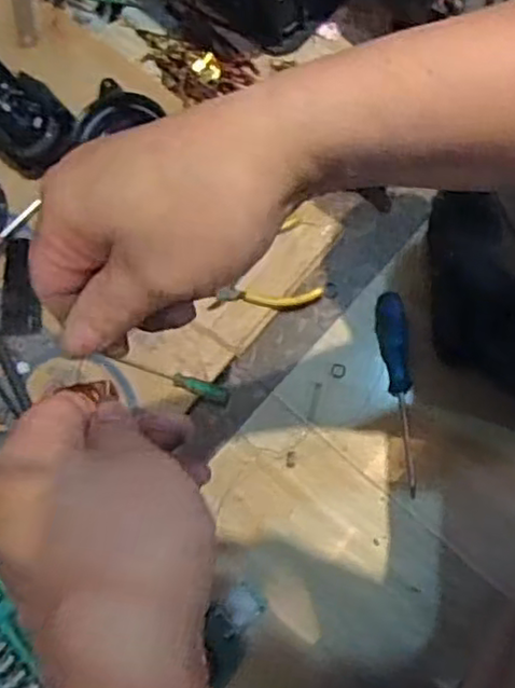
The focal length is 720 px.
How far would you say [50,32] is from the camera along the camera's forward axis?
827mm

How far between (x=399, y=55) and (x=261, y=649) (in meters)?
0.567

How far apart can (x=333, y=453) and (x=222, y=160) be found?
499mm

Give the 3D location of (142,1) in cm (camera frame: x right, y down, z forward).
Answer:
(-12.8, -39.6, 86.5)

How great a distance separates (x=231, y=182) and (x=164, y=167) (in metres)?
0.022

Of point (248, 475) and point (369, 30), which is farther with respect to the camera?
point (369, 30)

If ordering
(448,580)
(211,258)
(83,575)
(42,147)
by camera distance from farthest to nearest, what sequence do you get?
1. (42,147)
2. (448,580)
3. (211,258)
4. (83,575)

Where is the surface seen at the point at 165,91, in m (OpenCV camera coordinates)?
(-0.096, -0.274, 0.807)

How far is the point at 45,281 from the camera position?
0.963ft

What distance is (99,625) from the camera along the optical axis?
21.2 centimetres

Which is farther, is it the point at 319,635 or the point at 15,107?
the point at 15,107

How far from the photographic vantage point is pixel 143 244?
25.6 centimetres

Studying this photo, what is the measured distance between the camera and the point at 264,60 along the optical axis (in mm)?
816

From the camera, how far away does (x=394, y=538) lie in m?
0.679

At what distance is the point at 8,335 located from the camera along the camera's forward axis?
0.768 m

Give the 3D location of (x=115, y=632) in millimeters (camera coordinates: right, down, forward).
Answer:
(-39, 82, 213)

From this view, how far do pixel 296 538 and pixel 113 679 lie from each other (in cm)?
50.1

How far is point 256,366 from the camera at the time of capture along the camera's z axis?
2.423 ft

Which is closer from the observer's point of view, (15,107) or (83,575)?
(83,575)

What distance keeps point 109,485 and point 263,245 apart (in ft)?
0.320

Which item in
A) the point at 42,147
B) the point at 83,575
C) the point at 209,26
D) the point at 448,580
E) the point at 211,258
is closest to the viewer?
the point at 83,575

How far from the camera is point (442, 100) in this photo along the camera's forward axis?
0.243 metres

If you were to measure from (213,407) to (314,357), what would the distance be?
0.111 metres
